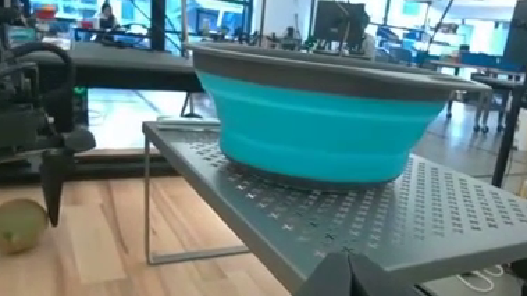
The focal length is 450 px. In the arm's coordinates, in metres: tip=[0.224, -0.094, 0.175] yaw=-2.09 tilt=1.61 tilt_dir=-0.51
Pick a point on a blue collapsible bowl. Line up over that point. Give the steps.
Blue collapsible bowl: at (324, 114)
Going straight down, the gripper lands: below the image
Error right in the image ≈ -0.005 m
Error up in the image ≈ 0.156 m
Image right, in the arm's axes = (cos(yaw), sin(yaw)) = (cos(-2.09), sin(-2.09)) = (-0.496, -0.868)
Image up, in the arm's axes = (-sin(yaw), cos(yaw)) = (0.868, -0.496)
Move = error right · image right + error up · image up = -0.005 · (-0.496, -0.868) + 0.156 · (0.868, -0.496) = (0.138, -0.073) m
Goal = tip + move = (0.224, -0.094) + (0.138, -0.073) = (0.362, -0.167) m
Length of the move = √(0.138² + (-0.073)²) = 0.156 m
Lined up already (within 0.02 m)? 0.156 ≥ 0.02, so no
